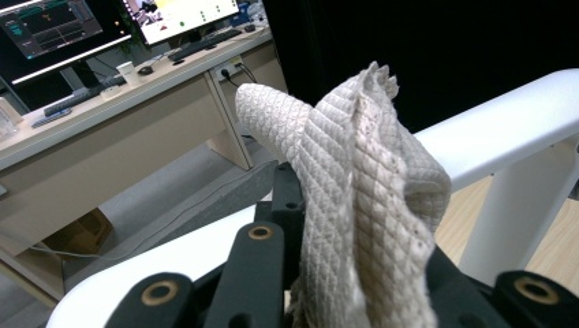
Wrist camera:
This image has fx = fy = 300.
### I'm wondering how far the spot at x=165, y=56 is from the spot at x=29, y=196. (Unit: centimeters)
Approx. 101.1 cm

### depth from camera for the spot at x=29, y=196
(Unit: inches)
Approx. 49.6 in

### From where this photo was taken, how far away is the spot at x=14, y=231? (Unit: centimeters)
Approx. 127.0 cm

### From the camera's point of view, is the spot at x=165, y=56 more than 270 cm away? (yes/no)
No

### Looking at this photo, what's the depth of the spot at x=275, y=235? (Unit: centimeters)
Approx. 7.4 cm

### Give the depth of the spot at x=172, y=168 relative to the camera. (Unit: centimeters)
Approx. 228.1 cm

